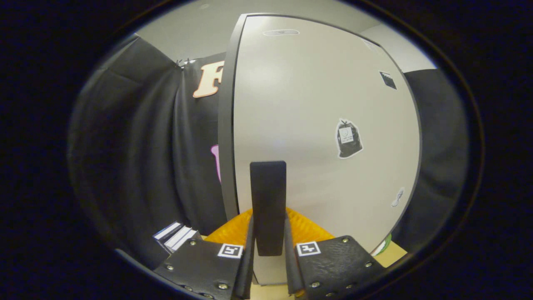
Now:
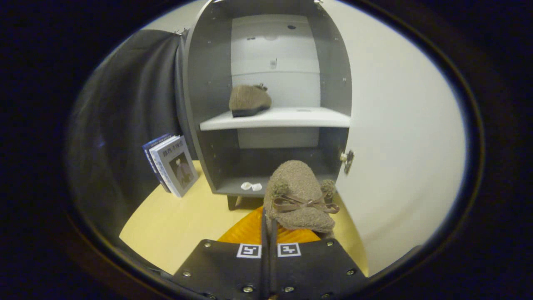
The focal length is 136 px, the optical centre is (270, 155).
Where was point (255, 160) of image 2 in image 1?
hidden
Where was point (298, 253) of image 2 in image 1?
on the gripper
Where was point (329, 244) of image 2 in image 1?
on the gripper
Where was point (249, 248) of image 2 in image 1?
on the gripper
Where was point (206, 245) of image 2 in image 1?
on the gripper
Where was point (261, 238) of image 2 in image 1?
on the gripper
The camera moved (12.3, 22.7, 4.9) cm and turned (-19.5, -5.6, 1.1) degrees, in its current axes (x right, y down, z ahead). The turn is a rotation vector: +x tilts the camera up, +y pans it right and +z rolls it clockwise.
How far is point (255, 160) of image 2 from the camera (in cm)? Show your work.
Same point in image 1: hidden, so can't triangulate
Estimated depth ≈ 47.6 cm
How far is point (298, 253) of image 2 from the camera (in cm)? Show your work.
Same point in image 1: it moves with the camera, so can't triangulate
Estimated depth ≈ 5.7 cm
